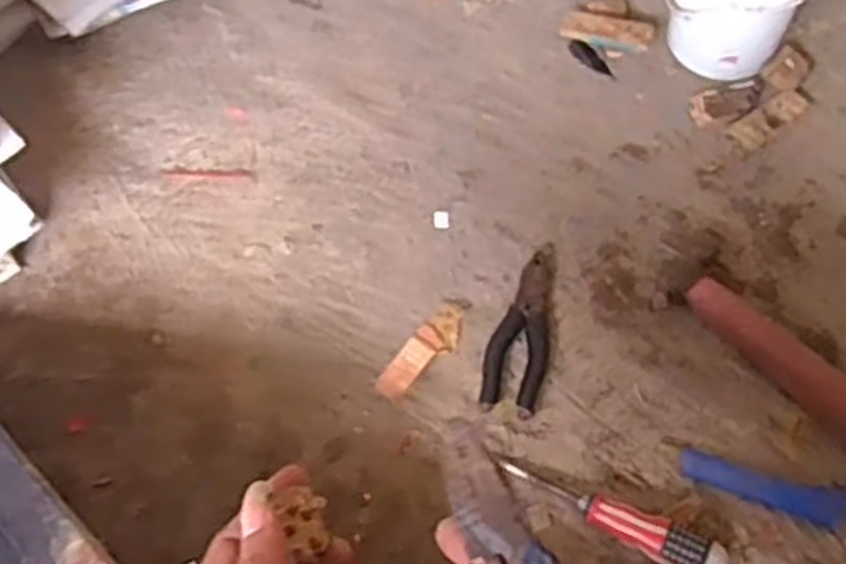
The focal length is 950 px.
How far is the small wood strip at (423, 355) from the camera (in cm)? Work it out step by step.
Edges: (378, 392), (463, 311)
Actual size parallel to the image plane ≈ 9.6 cm
Apparent size = √((463 - 378)² + (392 - 311)²) = 117 px
Depth = focal length × actual size / apparent size = 950 × 9.6 / 117 = 77.9 cm
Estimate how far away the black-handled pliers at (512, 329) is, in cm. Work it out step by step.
Edges: (546, 246), (524, 417)
Actual size parallel to the image plane ≈ 14.3 cm
Apparent size = √((546 - 524)² + (417 - 246)²) = 172 px
Depth = focal length × actual size / apparent size = 950 × 14.3 / 172 = 79.0 cm
